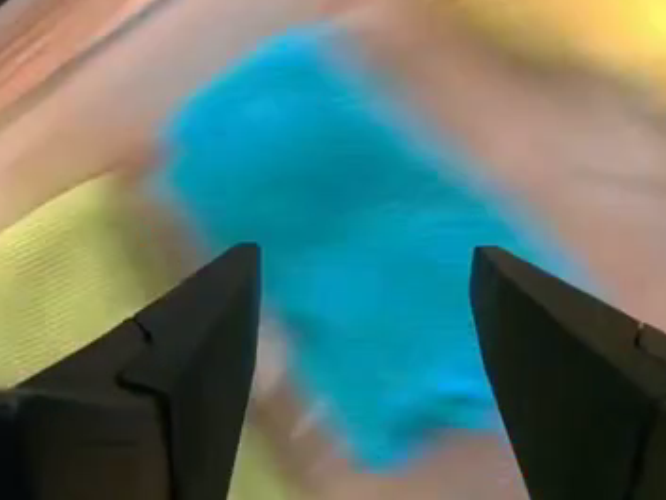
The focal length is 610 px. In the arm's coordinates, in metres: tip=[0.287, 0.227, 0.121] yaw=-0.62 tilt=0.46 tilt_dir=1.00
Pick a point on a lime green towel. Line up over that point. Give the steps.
Lime green towel: at (63, 276)
Where the gripper would land: (357, 256)
Error right in the picture ≈ -0.124 m
Error up in the picture ≈ -0.009 m
Picture right, in the arm's axes = (cos(yaw), sin(yaw)) = (cos(-0.62), sin(-0.62)) = (0.814, -0.581)
Picture up, in the arm's axes = (-sin(yaw), cos(yaw)) = (0.581, 0.814)
Move = error right × picture right + error up × picture up = -0.124 × (0.814, -0.581) + (-0.009) × (0.581, 0.814) = (-0.106, 0.065) m
Target = tip + move = (0.287, 0.227) + (-0.106, 0.065) = (0.181, 0.292) m
Length of the move = √((-0.106)² + 0.065²) = 0.124 m
Lined up before the move (within 0.02 m)? 0.124 ≥ 0.02, so no
